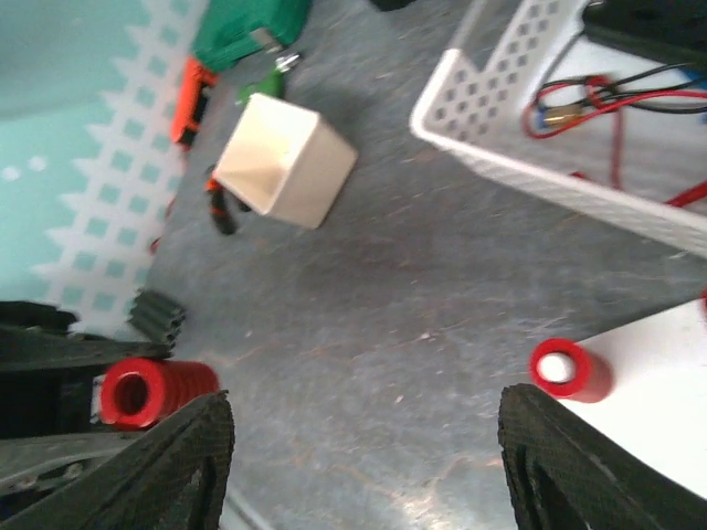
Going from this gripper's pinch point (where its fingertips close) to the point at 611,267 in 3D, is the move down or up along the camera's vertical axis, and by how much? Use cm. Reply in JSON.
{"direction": "up", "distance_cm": 3.0}

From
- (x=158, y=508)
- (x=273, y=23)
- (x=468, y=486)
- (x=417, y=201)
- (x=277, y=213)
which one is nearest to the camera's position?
(x=158, y=508)

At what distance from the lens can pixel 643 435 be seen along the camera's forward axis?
0.22 meters

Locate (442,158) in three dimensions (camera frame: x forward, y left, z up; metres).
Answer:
(0.380, -0.081, 0.093)

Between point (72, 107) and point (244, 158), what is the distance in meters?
0.36

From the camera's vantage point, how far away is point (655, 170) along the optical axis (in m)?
0.26

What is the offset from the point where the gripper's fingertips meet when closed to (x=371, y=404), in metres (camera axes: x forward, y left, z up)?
(0.264, -0.017, -0.086)

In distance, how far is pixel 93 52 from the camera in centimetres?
67.1

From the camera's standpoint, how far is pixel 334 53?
1.756ft

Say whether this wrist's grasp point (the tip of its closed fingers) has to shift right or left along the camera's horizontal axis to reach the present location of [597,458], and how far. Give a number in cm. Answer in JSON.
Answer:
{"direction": "right", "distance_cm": 3.3}

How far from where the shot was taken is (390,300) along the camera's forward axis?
0.38 meters

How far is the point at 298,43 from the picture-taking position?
1.973 feet

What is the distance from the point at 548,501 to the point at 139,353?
174 millimetres

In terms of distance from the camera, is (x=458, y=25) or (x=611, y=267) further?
(x=458, y=25)

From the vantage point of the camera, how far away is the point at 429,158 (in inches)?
15.33

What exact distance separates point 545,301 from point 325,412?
0.703 ft

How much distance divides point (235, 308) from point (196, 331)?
92 millimetres

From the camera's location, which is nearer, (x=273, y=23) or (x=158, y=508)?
(x=158, y=508)

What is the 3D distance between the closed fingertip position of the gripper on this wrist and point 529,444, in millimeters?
37

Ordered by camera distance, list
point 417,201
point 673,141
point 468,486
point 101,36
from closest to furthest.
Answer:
point 673,141
point 468,486
point 417,201
point 101,36

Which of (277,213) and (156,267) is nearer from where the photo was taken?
(277,213)

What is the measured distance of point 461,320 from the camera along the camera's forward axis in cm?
32.7

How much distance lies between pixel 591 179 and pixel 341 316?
9.25 inches

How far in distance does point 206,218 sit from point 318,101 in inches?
9.86

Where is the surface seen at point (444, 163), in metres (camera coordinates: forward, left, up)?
(0.376, -0.082, 0.087)

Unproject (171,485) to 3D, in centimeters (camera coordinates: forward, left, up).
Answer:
(6.7, 2.8, -3.5)

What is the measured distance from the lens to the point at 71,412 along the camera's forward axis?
195 mm
